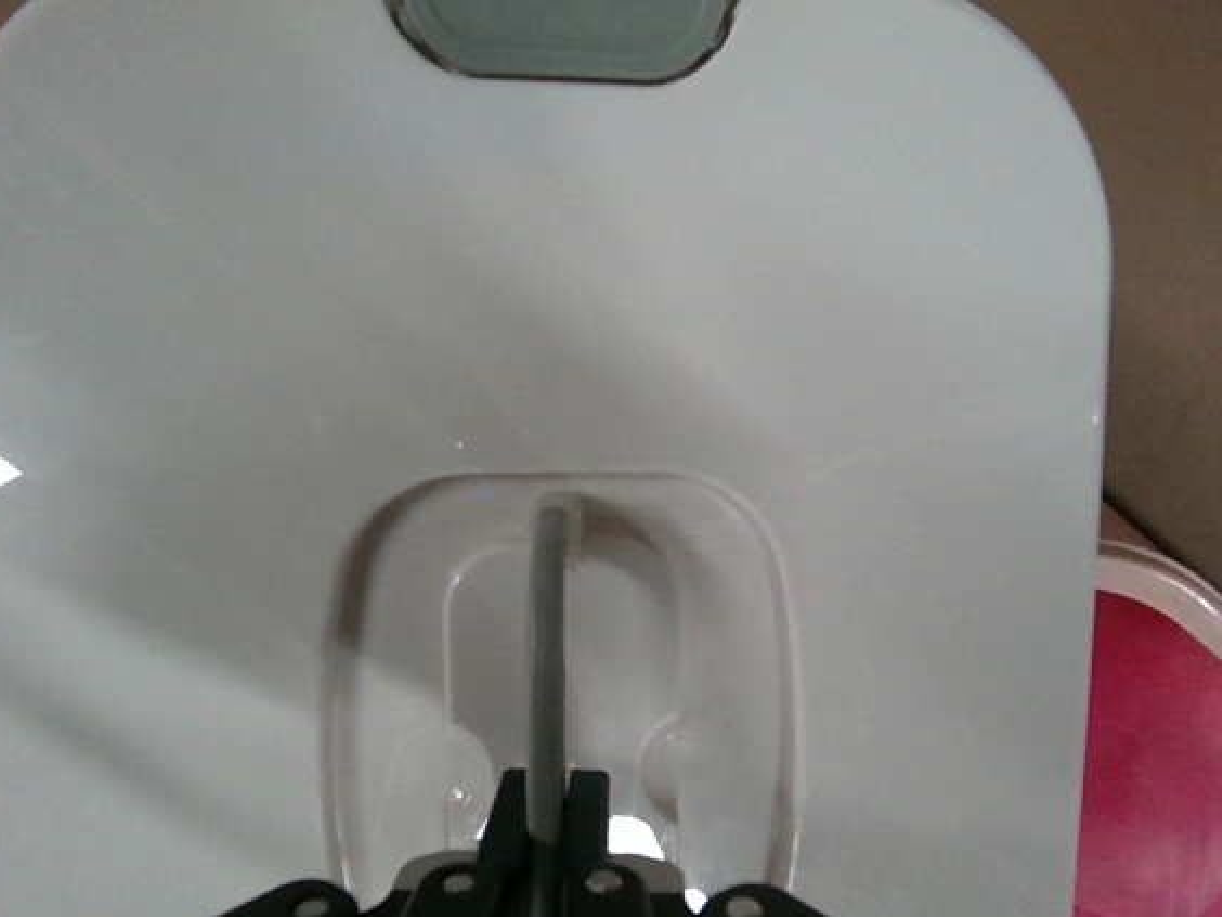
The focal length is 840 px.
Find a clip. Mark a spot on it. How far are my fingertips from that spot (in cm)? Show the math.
Where the fingertips would meet: pixel (552, 847), depth ≈ 16.4 cm
Clip: pixel (555, 33), depth ≈ 15.9 cm
Forward = object depth − fingertip depth = 15.9 − 16.4 = -0.5 cm
Right of the fingertips ≈ 0.1 cm
Down from the fingertips ≈ -15.7 cm
Distance = √(forward² + right² + down²) = √((-0.5)² + 0.1² + (-15.7)²) = 15.7 cm
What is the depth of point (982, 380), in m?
0.176
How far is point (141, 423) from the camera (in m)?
0.168
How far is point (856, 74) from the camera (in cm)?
16.5
